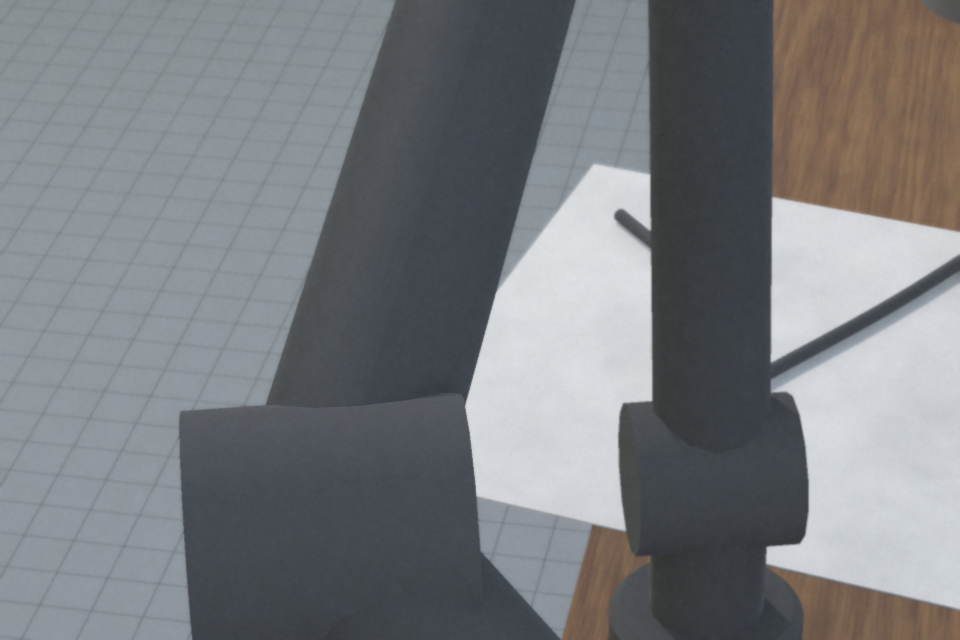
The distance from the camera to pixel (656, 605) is 1.02 meters.
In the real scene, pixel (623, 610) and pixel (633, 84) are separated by 2.24 meters, point to point.
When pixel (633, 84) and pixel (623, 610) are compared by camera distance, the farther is pixel (633, 84).
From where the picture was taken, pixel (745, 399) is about 0.97 meters away.
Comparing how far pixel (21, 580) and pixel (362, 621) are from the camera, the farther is pixel (21, 580).
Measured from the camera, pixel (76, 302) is 2.84 meters away.
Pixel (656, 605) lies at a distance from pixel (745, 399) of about 0.10 meters.
